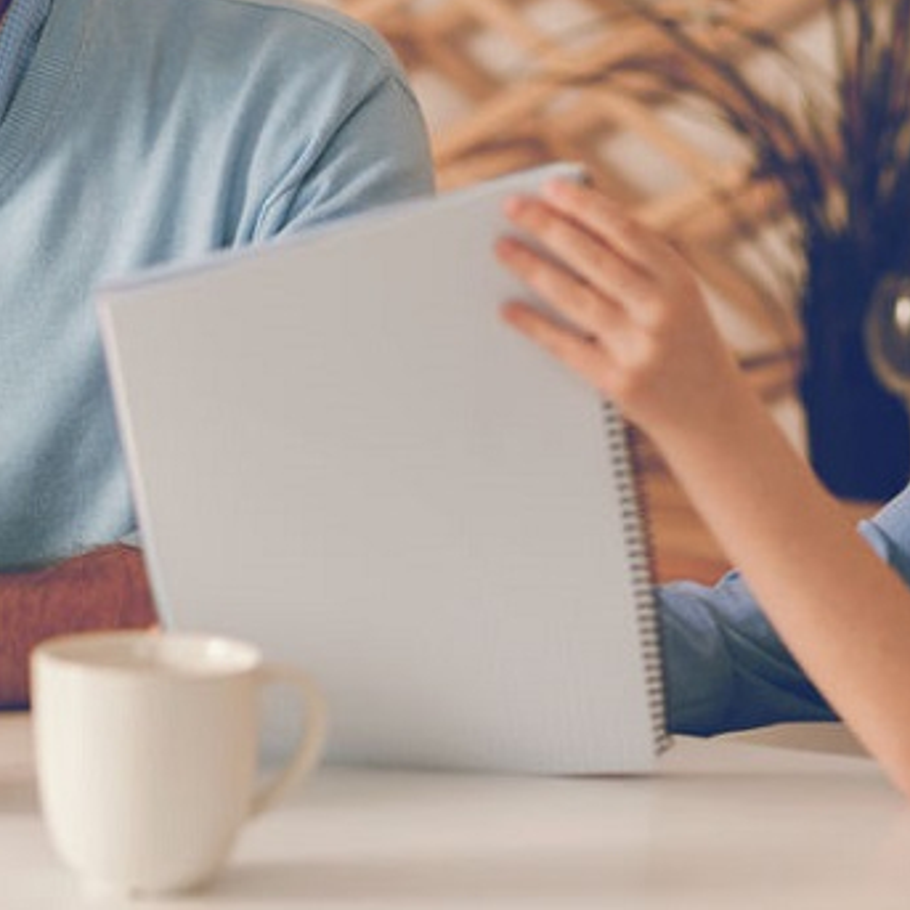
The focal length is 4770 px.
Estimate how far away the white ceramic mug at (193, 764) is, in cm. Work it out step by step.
Edge pixels: (32, 744), (323, 744)
Actual span ≈ 10.6 cm
Apparent span = 323 − 32 = 291 px
Distance = focal length × actual span / apparent span = 4770 × 10.6 / 291 = 173.8 cm
